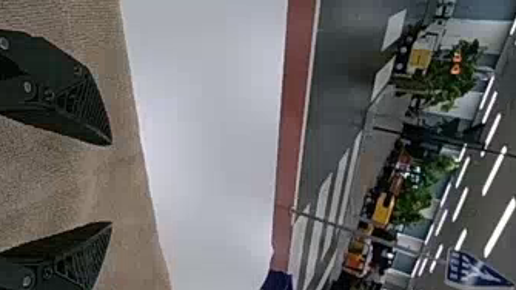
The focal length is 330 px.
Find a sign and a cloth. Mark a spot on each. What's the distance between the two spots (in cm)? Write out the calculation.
Sign: at (472, 276), depth ≈ 276.4 cm
Cloth: at (40, 182), depth ≈ 22.6 cm
Gap in the image plane ≈ 230.7 cm
Depth gap = 276.4 - 22.6 = 253.8 cm
Straight-line distance = √(gap in the image plane² + depth gap²) = √(230.7² + 253.8²) = 343.0 cm
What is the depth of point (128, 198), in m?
0.298
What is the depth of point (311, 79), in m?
3.211
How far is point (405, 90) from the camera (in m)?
7.873
